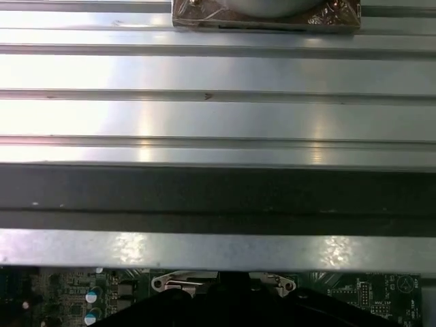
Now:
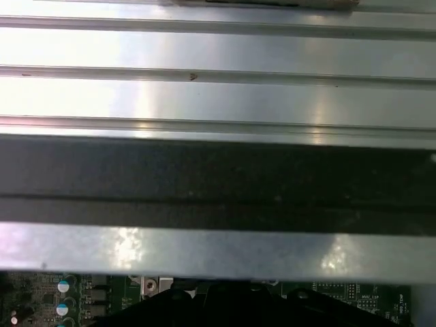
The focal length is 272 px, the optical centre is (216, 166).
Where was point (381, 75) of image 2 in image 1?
[383, 92]
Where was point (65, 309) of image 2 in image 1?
[93, 319]
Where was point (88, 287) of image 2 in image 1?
[113, 297]
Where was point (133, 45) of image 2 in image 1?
[152, 69]
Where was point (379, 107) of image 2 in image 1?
[383, 123]
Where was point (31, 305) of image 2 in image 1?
[59, 316]
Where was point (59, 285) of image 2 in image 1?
[87, 296]
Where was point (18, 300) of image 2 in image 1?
[47, 312]
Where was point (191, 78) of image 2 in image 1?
[205, 98]
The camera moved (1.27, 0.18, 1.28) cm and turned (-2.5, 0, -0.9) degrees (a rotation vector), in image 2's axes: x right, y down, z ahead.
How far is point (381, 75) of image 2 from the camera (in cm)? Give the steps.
In image 1: (383, 92)
Lens distortion: small
Without the rotation = (383, 92) rotated by (2.5, 0, 0.9) degrees = (386, 82)
Parallax in y = 82 - 75 = 7 px, too small to triangulate
Estimated depth ≈ 20.8 cm
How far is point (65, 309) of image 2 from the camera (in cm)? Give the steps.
In image 1: (93, 319)
Lens distortion: small
Without the rotation = (93, 319) rotated by (2.5, 0, 0.9) degrees = (94, 302)
Parallax in x = 94 - 65 = 29 px
Pixels from centre = 94 - 216 = -122 px
Depth = (focal length * move right - pixels from centre * move ahead) / parallax = (272 * 1.27 - (-122) * 1.28) / 29 = (345.44 - (-156.16)) / 29 = 501.6 / 29 = 17.3 cm
